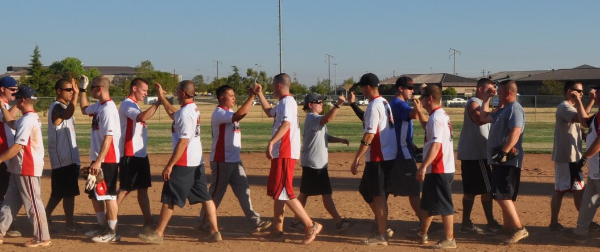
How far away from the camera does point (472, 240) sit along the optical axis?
812 cm

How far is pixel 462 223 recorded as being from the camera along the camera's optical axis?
884cm

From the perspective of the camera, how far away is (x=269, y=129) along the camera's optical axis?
34.6 m

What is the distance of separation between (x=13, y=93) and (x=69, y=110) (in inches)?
22.9

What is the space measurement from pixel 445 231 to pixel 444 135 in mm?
948

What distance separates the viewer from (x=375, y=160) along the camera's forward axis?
7.94 meters

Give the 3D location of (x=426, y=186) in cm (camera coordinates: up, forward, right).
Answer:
(-58, 761, 120)

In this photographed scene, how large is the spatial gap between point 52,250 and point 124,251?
70 cm

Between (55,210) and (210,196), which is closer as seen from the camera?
(210,196)

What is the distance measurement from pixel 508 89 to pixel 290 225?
299cm

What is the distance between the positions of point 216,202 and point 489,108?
3.09m

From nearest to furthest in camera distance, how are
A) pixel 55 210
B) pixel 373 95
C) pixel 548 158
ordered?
1. pixel 373 95
2. pixel 55 210
3. pixel 548 158

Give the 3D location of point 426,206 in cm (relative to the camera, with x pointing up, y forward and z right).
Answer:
(-76, 760, 121)

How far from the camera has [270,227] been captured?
28.6 feet

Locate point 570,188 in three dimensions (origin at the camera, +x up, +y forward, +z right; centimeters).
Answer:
(-65, 814, 278)

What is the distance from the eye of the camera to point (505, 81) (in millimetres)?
7524

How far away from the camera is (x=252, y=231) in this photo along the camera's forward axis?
8.85 m

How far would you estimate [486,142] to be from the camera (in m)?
8.09

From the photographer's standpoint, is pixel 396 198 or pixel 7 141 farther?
pixel 396 198

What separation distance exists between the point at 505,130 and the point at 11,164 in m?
4.81

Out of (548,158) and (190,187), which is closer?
(190,187)

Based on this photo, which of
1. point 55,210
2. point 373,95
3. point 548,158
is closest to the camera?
point 373,95

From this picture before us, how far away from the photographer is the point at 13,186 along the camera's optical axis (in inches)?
317
